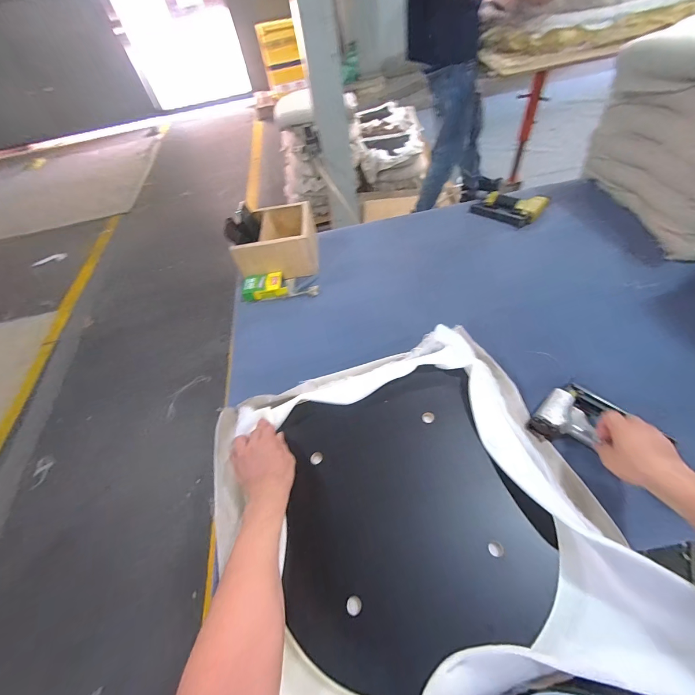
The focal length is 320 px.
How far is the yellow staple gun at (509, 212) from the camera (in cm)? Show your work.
Edge pixels: (469, 206), (542, 212)
Actual span: about 23.2 cm
Span in the image = sqrt((542 - 469)^2 + (212 - 206)^2) = 73 px
Distance from the camera = focal length * actual span / span in the image = 320 * 23.2 / 73 = 101.7 cm
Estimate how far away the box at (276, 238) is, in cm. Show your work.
Edge pixels: (229, 247), (318, 247)
Actual span: about 27.5 cm
Span in the image = 318 - 229 = 89 px
Distance from the camera = focal length * actual span / span in the image = 320 * 27.5 / 89 = 98.9 cm
